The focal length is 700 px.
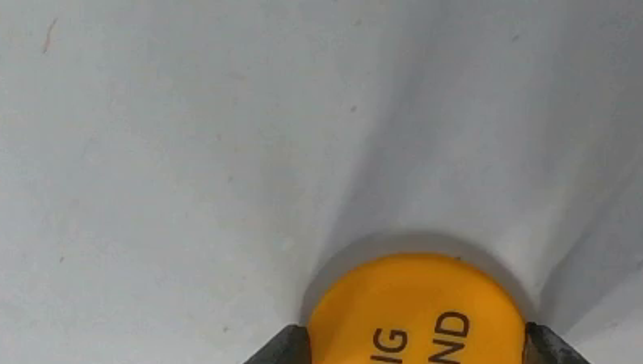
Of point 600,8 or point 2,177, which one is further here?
point 2,177

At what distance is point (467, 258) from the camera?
0.452 feet

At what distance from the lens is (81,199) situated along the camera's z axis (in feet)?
0.48

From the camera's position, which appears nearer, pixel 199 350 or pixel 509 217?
pixel 509 217

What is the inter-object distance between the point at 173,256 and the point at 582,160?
0.08m

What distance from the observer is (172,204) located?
0.471 ft

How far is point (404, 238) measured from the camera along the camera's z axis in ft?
0.46

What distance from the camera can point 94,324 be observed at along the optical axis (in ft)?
0.51

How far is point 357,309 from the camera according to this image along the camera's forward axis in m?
0.14

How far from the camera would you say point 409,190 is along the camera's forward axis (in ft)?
0.44

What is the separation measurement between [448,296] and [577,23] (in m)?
0.06

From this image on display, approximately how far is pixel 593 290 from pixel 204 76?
8.7 centimetres

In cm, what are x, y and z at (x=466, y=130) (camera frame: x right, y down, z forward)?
(2.7, -1.0, 12.9)

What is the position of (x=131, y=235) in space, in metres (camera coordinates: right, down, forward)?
(-0.038, 0.011, 0.147)

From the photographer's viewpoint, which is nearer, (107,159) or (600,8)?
(600,8)

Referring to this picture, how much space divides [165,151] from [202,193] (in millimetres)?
10

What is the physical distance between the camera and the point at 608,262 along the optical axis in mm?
133

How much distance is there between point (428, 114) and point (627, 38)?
0.04 meters

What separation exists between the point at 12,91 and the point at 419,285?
8.5 centimetres

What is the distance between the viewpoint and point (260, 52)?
131mm

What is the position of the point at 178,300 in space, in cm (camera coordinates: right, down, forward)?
(-3.0, 2.5, 15.1)
